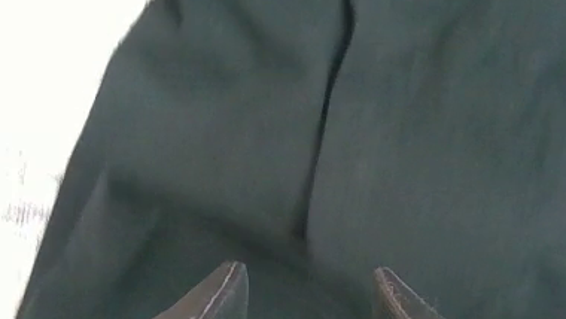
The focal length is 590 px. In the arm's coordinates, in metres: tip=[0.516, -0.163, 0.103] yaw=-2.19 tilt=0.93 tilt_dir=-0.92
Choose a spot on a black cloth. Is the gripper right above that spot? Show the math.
Black cloth: pixel (471, 70)
Going straight down, the gripper lands at: (230, 255)
Gap right in the image: about 0.104 m
Gap up in the image: about 0.078 m
Image right, in the arm's axes = (cos(yaw), sin(yaw)) = (cos(-2.19), sin(-2.19)) = (-0.580, -0.814)
Image up, in the arm's axes = (-sin(yaw), cos(yaw)) = (0.814, -0.580)
Move = gap right * image right + gap up * image up = 0.104 * (-0.580, -0.814) + 0.078 * (0.814, -0.580) = (0.003, -0.130) m
Goal = tip + move = (0.516, -0.163) + (0.003, -0.130) = (0.519, -0.293) m
Distance to move = sqrt(0.003^2 + (-0.130)^2) = 0.130 m
Lined up (within 0.02 m)? 0.130 >= 0.02, so no
